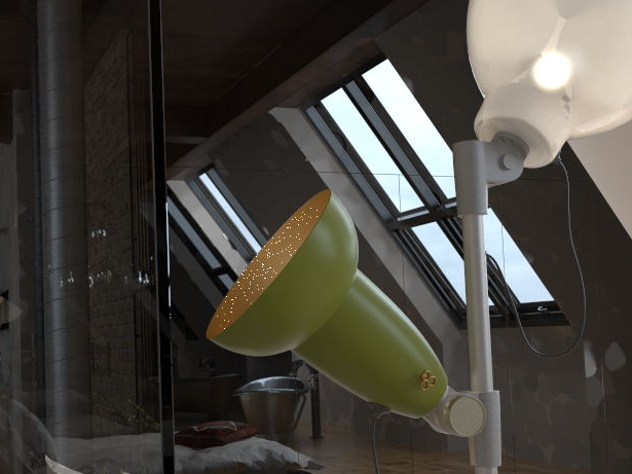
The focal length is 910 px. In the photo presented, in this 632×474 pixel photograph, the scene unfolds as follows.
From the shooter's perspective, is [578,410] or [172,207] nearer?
[172,207]

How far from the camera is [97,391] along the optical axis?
89 centimetres

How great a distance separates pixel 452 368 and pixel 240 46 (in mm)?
2082

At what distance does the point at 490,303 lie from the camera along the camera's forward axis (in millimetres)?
5193

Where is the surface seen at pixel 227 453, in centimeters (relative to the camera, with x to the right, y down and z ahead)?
(-44, 108, 448)

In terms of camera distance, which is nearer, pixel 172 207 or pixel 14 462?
pixel 14 462

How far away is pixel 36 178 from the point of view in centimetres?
134

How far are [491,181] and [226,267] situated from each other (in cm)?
371

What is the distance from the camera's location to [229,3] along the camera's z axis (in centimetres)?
476

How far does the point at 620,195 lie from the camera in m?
5.49

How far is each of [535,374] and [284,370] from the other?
61.7 inches

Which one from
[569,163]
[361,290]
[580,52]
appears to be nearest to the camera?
[361,290]

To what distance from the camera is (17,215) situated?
159 centimetres

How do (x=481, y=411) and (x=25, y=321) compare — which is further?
(x=25, y=321)

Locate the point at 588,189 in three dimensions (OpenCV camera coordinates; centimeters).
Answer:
(165, -28, 557)

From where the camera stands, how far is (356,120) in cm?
498

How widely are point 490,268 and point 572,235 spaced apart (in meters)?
0.63

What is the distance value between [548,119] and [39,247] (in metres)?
0.75

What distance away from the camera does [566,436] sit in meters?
5.30

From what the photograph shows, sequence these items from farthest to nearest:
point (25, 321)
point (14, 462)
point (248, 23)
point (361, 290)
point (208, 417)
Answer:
point (248, 23) → point (208, 417) → point (14, 462) → point (25, 321) → point (361, 290)

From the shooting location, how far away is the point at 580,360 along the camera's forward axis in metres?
5.40

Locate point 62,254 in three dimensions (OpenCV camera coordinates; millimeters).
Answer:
(-309, 21, 1103)

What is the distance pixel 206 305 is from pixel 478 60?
3.64 metres
